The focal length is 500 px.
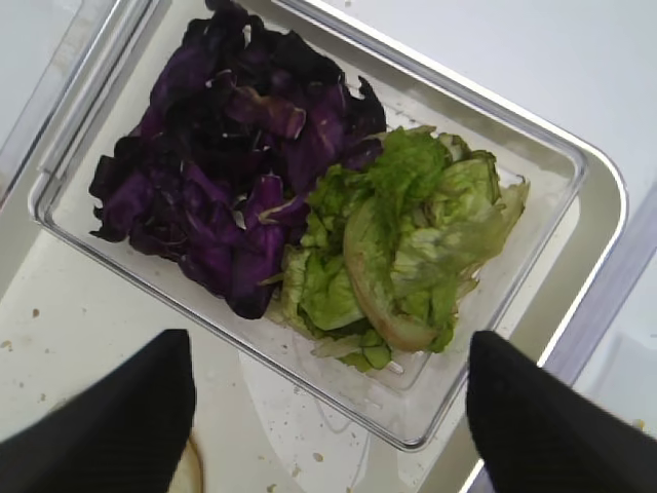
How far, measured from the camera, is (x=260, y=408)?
25.2 centimetres

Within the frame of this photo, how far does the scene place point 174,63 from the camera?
0.229m

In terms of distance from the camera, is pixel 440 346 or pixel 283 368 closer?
pixel 440 346

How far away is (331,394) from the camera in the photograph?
0.249 meters

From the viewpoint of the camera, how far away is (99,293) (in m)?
0.264

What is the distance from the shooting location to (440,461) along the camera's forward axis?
24.1 cm

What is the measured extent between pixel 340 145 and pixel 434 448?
5.95 inches

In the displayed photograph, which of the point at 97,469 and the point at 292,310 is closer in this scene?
the point at 97,469

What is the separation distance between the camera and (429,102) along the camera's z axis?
0.772 ft

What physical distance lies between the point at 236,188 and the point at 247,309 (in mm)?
57

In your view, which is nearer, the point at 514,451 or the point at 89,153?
the point at 514,451

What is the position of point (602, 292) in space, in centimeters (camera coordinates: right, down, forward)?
(12.7, 2.9, 23.7)

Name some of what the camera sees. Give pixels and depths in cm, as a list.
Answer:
- lettuce [411,236]: 21.0 cm

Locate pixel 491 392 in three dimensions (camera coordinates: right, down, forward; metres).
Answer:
(0.033, 0.033, 0.103)

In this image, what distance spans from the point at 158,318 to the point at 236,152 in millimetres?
98

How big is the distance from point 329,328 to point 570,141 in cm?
13.1

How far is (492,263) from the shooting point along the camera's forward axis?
24.1cm

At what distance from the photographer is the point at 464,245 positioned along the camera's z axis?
0.692 ft
